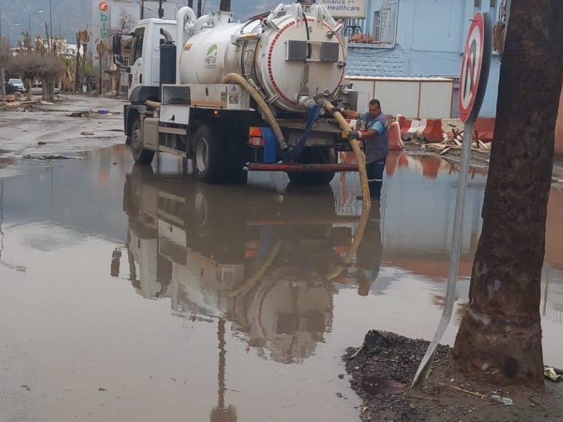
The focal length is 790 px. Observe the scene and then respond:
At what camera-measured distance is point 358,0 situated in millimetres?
36161

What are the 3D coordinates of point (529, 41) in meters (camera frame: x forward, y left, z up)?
(4.57, -1.41, 0.97)

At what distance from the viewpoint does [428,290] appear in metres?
7.50

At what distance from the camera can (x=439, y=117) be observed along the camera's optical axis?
31.2m

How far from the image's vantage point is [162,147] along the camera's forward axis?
618 inches

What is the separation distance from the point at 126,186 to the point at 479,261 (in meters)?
9.63

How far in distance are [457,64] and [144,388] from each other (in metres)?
34.5

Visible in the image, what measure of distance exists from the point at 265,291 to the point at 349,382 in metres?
2.21

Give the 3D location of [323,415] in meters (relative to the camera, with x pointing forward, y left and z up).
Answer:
(4.55, -0.24, -1.17)

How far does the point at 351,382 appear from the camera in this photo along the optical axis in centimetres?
503

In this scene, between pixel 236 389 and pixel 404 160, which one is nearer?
pixel 236 389

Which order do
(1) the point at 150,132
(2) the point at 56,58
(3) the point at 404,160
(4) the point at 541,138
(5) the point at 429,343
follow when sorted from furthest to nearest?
(2) the point at 56,58 → (3) the point at 404,160 → (1) the point at 150,132 → (5) the point at 429,343 → (4) the point at 541,138

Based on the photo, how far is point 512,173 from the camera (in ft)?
15.3

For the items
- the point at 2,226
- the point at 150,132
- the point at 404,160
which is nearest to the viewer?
the point at 2,226

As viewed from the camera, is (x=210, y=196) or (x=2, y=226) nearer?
(x=2, y=226)

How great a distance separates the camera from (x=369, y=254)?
893 centimetres

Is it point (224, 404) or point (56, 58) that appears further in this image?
point (56, 58)

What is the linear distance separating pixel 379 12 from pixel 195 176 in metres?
26.1

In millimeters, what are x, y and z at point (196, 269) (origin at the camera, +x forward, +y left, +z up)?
(7849, 842, -575)

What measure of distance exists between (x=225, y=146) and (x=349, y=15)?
934 inches

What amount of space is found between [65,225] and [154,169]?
681 cm

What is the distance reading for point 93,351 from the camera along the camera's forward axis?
5.39m

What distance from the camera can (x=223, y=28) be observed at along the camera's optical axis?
14213 millimetres
